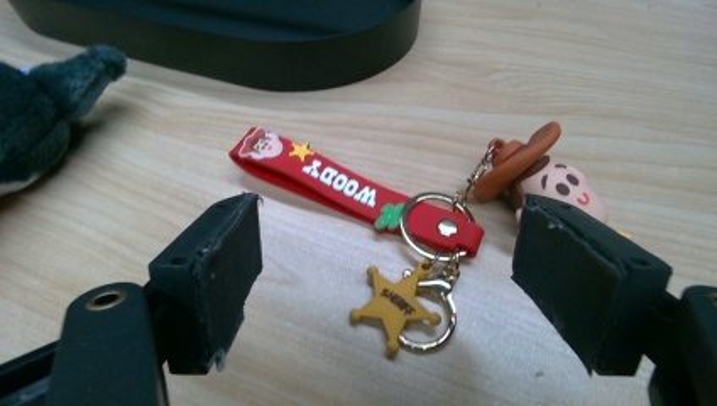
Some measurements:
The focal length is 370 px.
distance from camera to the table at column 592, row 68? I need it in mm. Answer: 215 millimeters
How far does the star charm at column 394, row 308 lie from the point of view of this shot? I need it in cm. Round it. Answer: 12 centimeters
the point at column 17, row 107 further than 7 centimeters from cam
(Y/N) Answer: Y
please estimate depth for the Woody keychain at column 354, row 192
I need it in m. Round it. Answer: 0.15 meters
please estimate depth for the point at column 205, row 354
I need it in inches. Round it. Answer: 3 inches
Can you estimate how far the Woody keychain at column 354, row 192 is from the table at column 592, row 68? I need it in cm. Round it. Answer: 17 centimeters
